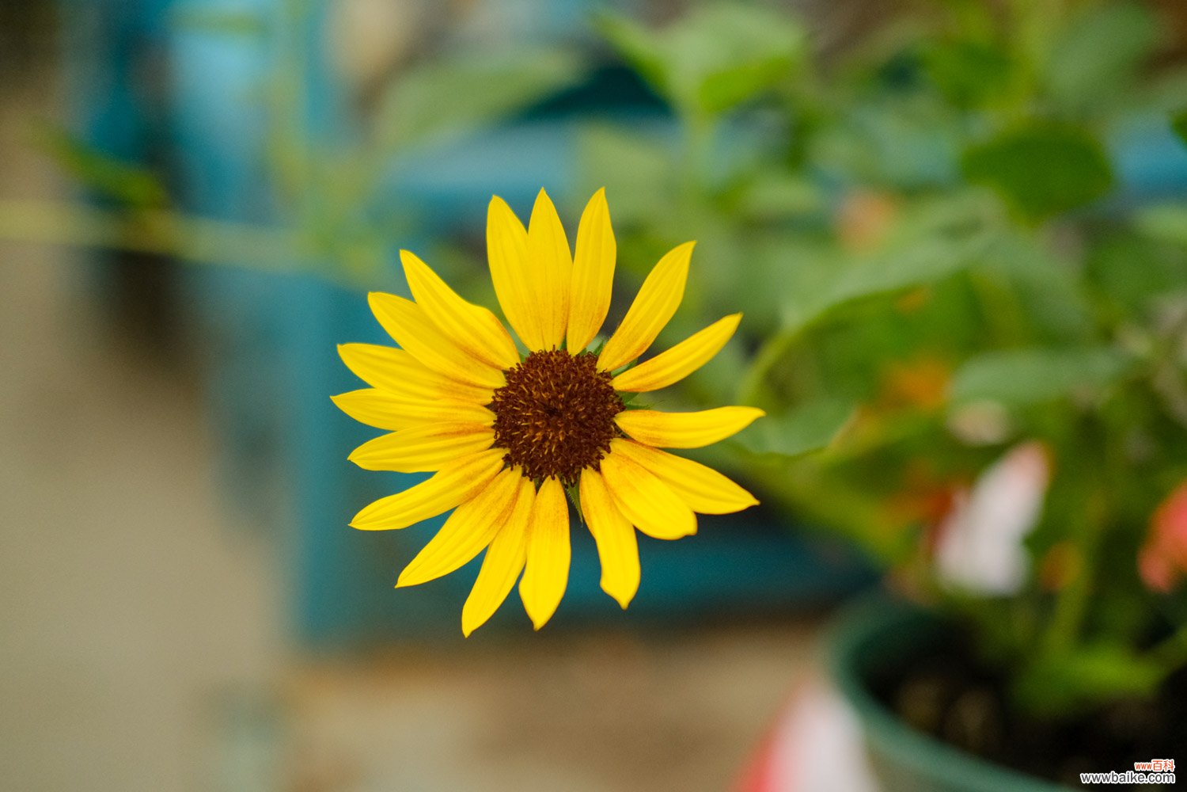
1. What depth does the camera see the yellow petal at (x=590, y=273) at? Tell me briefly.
0.290 m from the camera.
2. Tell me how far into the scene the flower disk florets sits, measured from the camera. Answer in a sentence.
Its depth is about 0.317 m.
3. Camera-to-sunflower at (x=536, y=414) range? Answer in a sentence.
I'd say 0.321 m.
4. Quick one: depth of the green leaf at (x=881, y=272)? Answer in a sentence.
The camera is 0.461 m from the green leaf at (x=881, y=272).
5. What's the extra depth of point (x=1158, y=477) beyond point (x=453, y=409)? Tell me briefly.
Looks like 0.354 m.
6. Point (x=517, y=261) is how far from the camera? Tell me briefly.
0.297 m.
